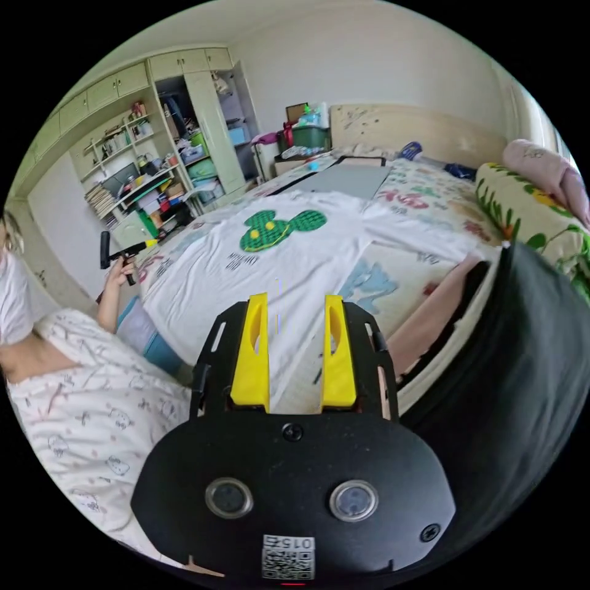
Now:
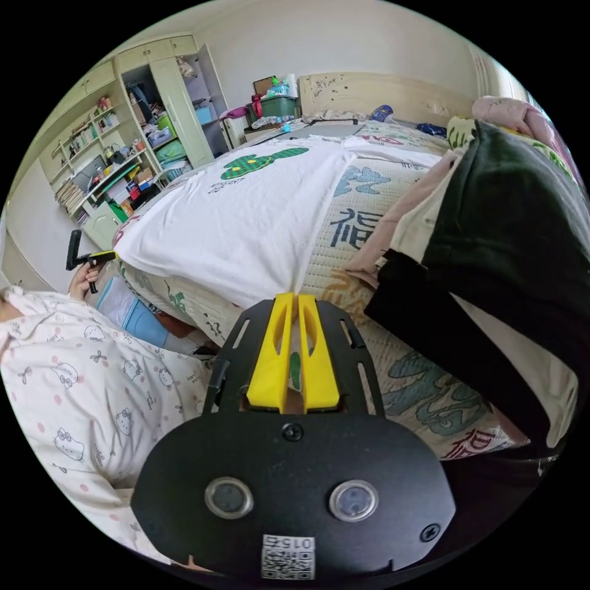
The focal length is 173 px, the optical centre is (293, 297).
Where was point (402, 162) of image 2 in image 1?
[418, 252]
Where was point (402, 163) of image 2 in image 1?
[418, 252]
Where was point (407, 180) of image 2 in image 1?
[413, 286]
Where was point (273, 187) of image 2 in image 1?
[282, 288]
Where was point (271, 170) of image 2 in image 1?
[284, 252]
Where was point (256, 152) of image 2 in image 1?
[277, 207]
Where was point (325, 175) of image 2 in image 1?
[332, 276]
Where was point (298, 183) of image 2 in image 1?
[305, 286]
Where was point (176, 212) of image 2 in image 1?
[196, 283]
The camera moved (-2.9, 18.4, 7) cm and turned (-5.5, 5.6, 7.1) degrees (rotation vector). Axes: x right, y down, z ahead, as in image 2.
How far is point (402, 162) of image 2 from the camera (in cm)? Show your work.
In image 1: (418, 252)
Lens distortion: too large to triangulate
Depth by eye ≈ 36.0 cm
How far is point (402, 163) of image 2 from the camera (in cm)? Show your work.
In image 1: (418, 252)
Lens distortion: too large to triangulate
Depth by eye ≈ 35.7 cm
